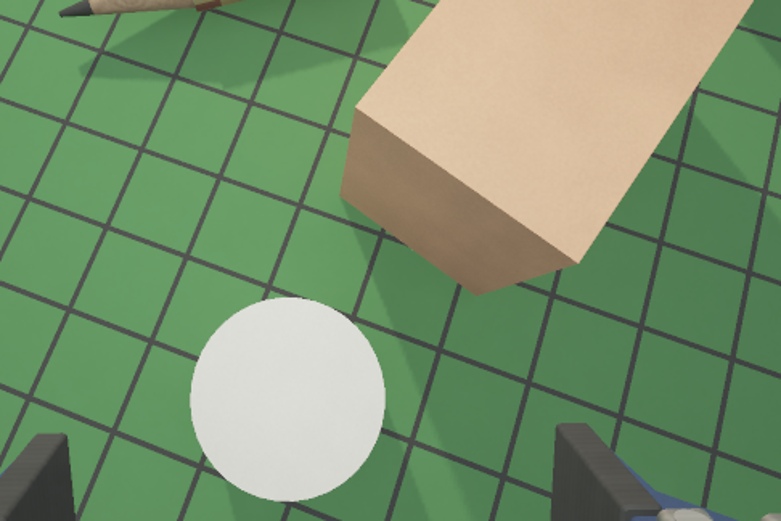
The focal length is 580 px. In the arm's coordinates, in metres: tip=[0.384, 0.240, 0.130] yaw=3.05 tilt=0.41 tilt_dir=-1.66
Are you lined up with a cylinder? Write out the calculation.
Cylinder: at (286, 399)
Where the gripper would land: (312, 453)
Gap right in the picture ≈ -0.006 m
Gap up in the picture ≈ 0.012 m
Picture right, in the arm's axes = (cos(yaw), sin(yaw)) = (cos(3.05), sin(3.05)) = (-0.996, 0.091)
Picture up, in the arm's axes = (-sin(yaw), cos(yaw)) = (-0.091, -0.996)
Move = gap right * picture right + gap up * picture up = -0.006 * (-0.996, 0.091) + 0.012 * (-0.091, -0.996) = (0.005, -0.012) m
Goal = tip + move = (0.384, 0.240) + (0.005, -0.012) = (0.389, 0.228) m
Length of the move = sqrt(0.005^2 + (-0.012)^2) = 0.013 m
Lined up (within 0.02 m)? 0.013 < 0.02, so yes
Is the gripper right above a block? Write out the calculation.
Block: at (568, 49)
Where the gripper would land: (312, 453)
Gap right in the picture ≈ 0.052 m
Gap up in the picture ≈ 0.080 m
Picture right, in the arm's axes = (cos(yaw), sin(yaw)) = (cos(3.05), sin(3.05)) = (-0.996, 0.091)
Picture up, in the arm's axes = (-sin(yaw), cos(yaw)) = (-0.091, -0.996)
Move = gap right * picture right + gap up * picture up = 0.052 * (-0.996, 0.091) + 0.080 * (-0.091, -0.996) = (-0.059, -0.075) m
Goal = tip + move = (0.384, 0.240) + (-0.059, -0.075) = (0.325, 0.165) m
Length of the move = sqrt((-0.059)^2 + (-0.075)^2) = 0.095 m
Lined up (within 0.02 m)? 0.095 >= 0.02, so no
